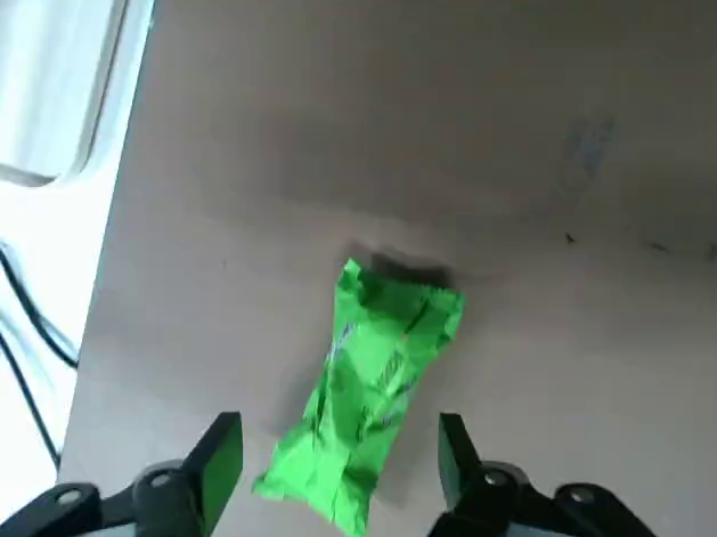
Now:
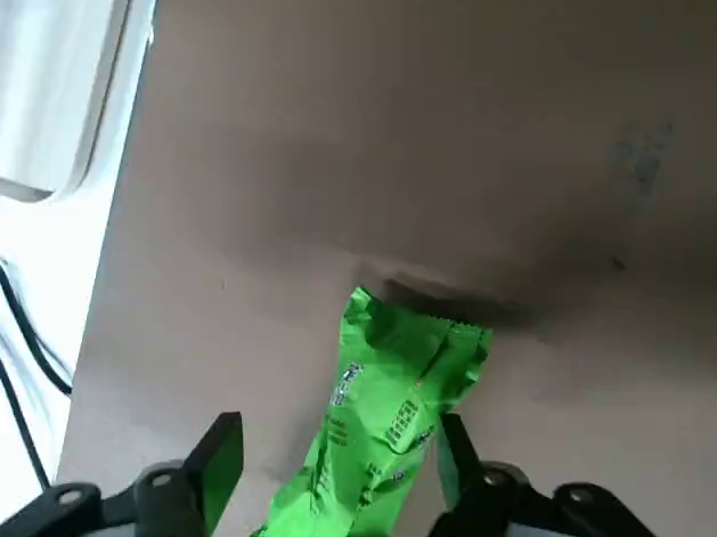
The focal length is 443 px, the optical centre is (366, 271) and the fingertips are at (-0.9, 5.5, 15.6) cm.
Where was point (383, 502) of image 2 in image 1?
[375, 440]
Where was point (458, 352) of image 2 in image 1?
[437, 313]
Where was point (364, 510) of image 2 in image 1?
[359, 446]
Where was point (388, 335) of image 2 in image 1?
[377, 300]
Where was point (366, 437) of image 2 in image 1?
[360, 384]
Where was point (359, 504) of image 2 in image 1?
[355, 441]
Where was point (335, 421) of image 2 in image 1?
[333, 372]
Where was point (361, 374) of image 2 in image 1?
[355, 332]
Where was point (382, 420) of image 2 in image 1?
[373, 370]
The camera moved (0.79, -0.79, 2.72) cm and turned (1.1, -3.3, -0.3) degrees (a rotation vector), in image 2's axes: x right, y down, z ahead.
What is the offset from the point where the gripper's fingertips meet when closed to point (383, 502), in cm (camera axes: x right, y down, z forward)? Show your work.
Same point in image 1: (375, 440)
Lens distortion: small
Without the rotation = (375, 440) rotated by (-1.1, 3.3, 0.3) degrees = (400, 450)
Disparity in y = 450 - 502 = -52 px
Pixels from centre = 450 - 271 = 179 px
Depth = (focal length × move down - pixels from centre × move ahead) / disparity = (443 × (-0.79) - 179 × 2.72) / (-52) = (-349.97 - 486.88) / (-52) = -836.85 / (-52) = 16.1 cm
Right of the camera = (x - centre x) × depth / focal length = (383 - 366) × 16.1 / 443 = 0.6 cm
Down from the camera = (y - centre y) × depth / focal length = (502 - 271) × 16.1 / 443 = 8.4 cm
From the fingertips = (right, down, depth) - fingertips = (0.6, 8.4, 16.1) - (-0.9, 5.5, 15.6) = (1.5, 2.9, 0.5) cm
Between the fingers? no
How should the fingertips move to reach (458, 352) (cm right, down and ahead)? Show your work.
Same point in image 1: (437, 313)
Lens distortion: small
Without the rotation = (437, 313) rotated by (-1.1, 3.3, 0.3) degrees = (463, 323)
Disparity in y = 323 - 352 = -29 px
Pixels from centre = 323 - 271 = 52 px
Depth = (focal length × move down - pixels from centre × move ahead) / disparity = (443 × (-0.79) - 52 × 2.72) / (-29) = (-349.97 - 141.44) / (-29) = -491.41 / (-29) = 16.9 cm
Right of the camera = (x - centre x) × depth / focal length = (458 - 366) × 16.9 / 443 = 3.5 cm
Down from the camera = (y - centre y) × depth / focal length = (352 - 271) × 16.9 / 443 = 3.1 cm
From the fingertips = (right, down, depth) - fingertips = (3.5, 3.1, 16.9) - (-0.9, 5.5, 15.6) = (4.4, -2.4, 1.3) cm
Between the fingers? no
